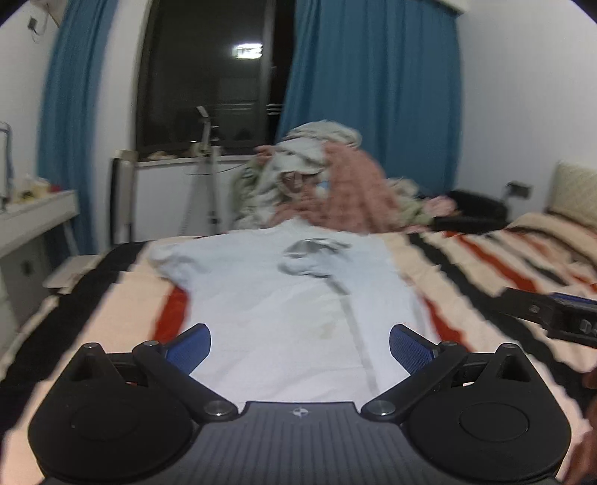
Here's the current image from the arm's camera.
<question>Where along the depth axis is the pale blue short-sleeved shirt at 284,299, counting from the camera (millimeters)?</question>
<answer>Approximately 452 millimeters</answer>
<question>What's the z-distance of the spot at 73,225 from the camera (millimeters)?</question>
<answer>Approximately 1393 millimeters</answer>
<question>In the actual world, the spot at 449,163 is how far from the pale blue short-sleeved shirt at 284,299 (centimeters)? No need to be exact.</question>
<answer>Approximately 209 centimeters</answer>
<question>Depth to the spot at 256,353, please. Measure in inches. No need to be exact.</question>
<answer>Approximately 13 inches</answer>
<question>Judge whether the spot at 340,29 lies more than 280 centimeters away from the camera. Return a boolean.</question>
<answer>False</answer>
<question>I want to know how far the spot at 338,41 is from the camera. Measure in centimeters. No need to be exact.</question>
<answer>Approximately 142 centimeters</answer>
